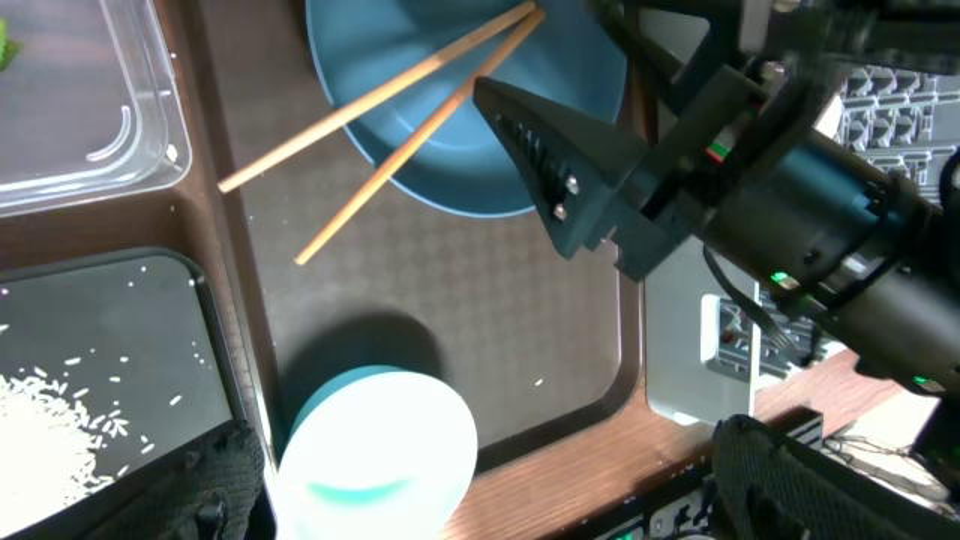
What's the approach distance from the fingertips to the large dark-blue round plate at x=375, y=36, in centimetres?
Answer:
25.0 centimetres.
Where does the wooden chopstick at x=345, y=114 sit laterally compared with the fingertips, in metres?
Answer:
0.071 metres to the left.
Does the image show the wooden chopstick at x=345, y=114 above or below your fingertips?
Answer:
Above.
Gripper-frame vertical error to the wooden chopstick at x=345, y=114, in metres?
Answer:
0.034 metres up.
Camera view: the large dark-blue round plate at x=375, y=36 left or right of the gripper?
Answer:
Left.
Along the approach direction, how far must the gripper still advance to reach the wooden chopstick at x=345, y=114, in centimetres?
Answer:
19.1 centimetres.
